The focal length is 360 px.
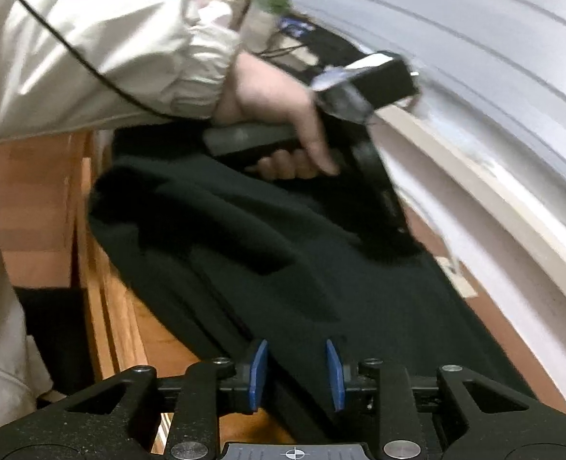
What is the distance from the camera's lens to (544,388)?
0.30 meters

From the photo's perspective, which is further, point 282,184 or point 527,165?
point 527,165

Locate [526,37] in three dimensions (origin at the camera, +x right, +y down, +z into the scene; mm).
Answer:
(372, -316, 412)

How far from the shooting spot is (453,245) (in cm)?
46.2

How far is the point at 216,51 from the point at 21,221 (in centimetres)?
120.1

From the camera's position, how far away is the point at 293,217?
24.9 centimetres

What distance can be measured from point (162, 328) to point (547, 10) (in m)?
0.65

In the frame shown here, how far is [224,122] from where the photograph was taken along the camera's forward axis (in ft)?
0.91

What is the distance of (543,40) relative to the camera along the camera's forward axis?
1.279 feet

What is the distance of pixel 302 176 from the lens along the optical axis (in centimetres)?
28.7

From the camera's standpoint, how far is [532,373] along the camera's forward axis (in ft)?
1.04

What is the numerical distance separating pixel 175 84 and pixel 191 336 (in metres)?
0.18

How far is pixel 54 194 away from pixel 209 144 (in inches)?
50.22

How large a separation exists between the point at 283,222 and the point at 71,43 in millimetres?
198

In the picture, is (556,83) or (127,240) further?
(556,83)

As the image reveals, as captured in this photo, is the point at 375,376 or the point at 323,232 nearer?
the point at 375,376

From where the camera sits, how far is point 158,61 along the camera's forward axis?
21.9 centimetres

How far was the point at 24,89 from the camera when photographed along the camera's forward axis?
19.0 cm

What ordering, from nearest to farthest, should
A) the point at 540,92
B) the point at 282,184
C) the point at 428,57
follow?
the point at 282,184, the point at 540,92, the point at 428,57

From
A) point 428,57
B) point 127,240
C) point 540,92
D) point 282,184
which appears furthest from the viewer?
point 428,57

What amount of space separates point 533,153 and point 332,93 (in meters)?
0.38

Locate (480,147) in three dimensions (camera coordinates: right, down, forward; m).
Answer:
(0.301, -0.135, 0.489)

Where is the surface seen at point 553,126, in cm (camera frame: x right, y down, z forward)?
(38.3, -16.1, 39.6)
